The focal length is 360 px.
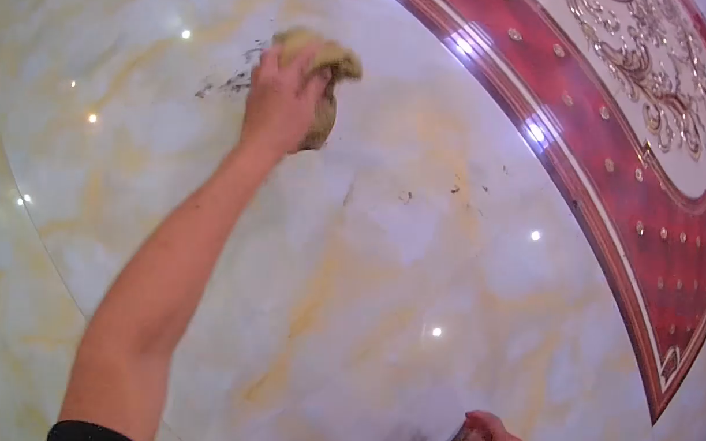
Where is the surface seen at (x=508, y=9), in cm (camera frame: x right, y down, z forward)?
(34.1, -43.7, 59.2)

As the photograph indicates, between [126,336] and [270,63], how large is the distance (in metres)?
0.303

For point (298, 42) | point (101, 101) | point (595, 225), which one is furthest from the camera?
point (595, 225)

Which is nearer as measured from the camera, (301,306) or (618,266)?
(301,306)

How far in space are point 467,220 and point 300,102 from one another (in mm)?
338

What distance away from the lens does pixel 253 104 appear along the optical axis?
345 mm

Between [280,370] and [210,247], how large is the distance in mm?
311

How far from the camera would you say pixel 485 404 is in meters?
0.547

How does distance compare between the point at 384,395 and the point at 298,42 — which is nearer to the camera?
the point at 298,42

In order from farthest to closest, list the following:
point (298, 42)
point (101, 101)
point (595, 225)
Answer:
point (595, 225) → point (101, 101) → point (298, 42)

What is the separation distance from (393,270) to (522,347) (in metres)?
0.291

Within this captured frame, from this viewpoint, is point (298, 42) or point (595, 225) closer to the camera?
point (298, 42)

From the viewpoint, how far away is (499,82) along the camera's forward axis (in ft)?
1.859

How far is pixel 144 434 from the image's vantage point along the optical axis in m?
0.172

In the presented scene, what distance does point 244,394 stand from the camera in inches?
19.40

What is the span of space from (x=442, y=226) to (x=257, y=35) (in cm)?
44.2

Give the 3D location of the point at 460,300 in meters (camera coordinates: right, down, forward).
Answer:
(0.179, 0.129, 0.553)

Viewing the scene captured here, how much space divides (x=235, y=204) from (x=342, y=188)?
249mm

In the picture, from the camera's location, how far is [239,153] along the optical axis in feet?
1.031

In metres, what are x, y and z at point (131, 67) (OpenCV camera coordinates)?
(-0.395, -0.291, 0.516)

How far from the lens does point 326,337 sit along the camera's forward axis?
0.521 metres

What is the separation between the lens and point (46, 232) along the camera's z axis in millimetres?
465

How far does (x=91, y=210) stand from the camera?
19.12 inches
